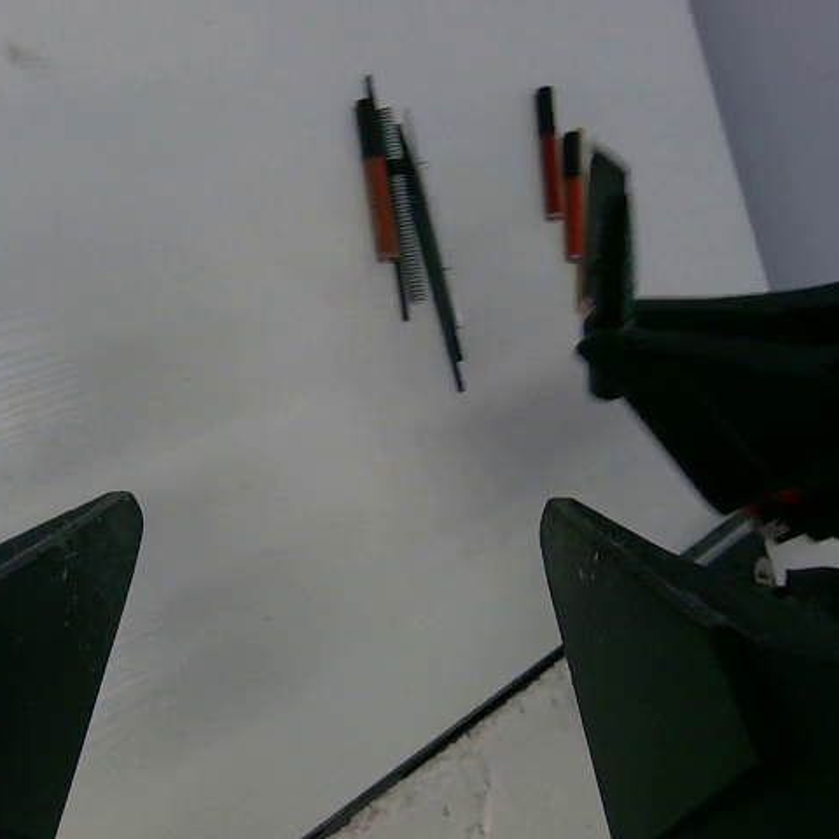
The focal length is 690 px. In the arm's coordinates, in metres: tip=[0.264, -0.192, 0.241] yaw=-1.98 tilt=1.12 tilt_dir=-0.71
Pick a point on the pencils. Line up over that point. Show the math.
Pencils: pixel (404, 219)
Spot straight below the gripper: (114, 519)
Offset right in the image ~ 0.166 m
Offset up in the image ~ 0.195 m
Image right, in the arm's axes = (cos(yaw), sin(yaw)) = (cos(-1.98), sin(-1.98)) = (-0.398, -0.917)
Image up, in the arm's axes = (-sin(yaw), cos(yaw)) = (0.917, -0.398)
Move = offset right * image right + offset up * image up = 0.166 * (-0.398, -0.917) + 0.195 * (0.917, -0.398) = (0.113, -0.230) m
Goal = tip + move = (0.264, -0.192) + (0.113, -0.230) = (0.377, -0.422) m
Length of the move = sqrt(0.113**2 + (-0.230)**2) = 0.256 m
Already lined up (within 0.02 m)? 0.256 >= 0.02, so no
